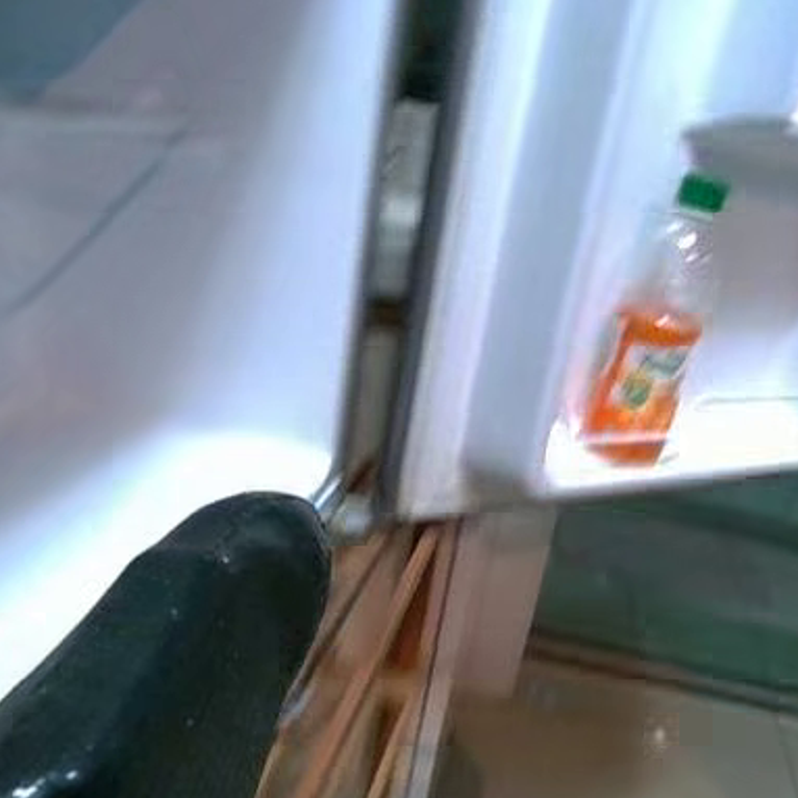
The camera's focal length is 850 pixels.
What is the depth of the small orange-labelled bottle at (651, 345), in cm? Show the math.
True span ~ 19.0 cm
Edge pixels: (614, 462), (704, 178)
Apparent span = sqrt((704 - 614)**2 + (462 - 178)**2) = 298 px
Distance = focal length * true span / apparent span = 850 * 19.0 / 298 = 54.2 cm
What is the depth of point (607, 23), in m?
0.416
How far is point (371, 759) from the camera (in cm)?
67.5
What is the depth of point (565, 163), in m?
0.438
